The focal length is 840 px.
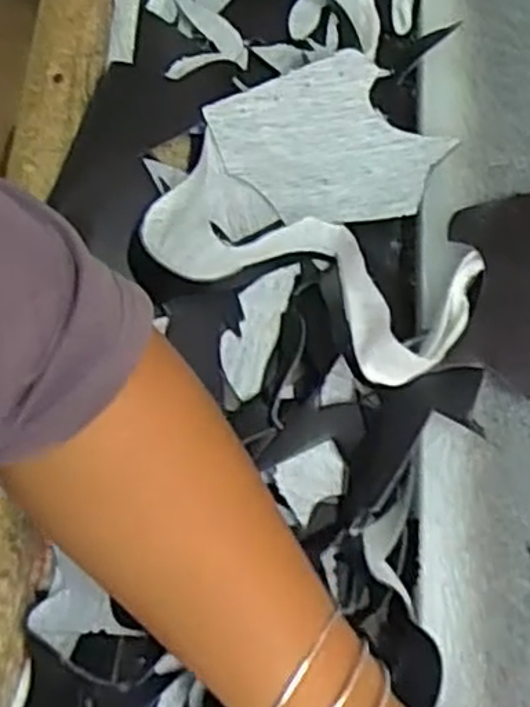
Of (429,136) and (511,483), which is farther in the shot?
(429,136)

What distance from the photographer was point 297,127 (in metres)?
0.49

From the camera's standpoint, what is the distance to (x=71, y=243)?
33.3 cm

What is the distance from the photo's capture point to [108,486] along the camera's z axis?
13.66 inches

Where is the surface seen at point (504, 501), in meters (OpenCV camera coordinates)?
(0.119, 0.071, 0.428)

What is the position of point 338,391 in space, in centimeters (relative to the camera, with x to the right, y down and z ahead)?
(4.0, 1.9, 45.6)

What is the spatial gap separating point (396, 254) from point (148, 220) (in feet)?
0.51

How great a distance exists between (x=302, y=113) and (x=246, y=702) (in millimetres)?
307

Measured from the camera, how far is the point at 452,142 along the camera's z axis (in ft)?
1.55

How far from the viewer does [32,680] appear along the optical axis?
0.43 m

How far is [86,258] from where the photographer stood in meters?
0.33

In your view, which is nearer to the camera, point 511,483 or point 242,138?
point 511,483

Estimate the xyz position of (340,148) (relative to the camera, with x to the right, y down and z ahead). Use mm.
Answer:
(45, -122, 489)

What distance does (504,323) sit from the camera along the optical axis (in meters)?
0.44

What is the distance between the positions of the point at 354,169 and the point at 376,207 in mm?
29

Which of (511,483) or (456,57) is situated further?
(456,57)

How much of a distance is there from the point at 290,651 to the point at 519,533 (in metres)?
0.14

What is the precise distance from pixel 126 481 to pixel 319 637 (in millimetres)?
100

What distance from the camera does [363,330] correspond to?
421 millimetres

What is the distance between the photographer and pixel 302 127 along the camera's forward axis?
48.8 cm
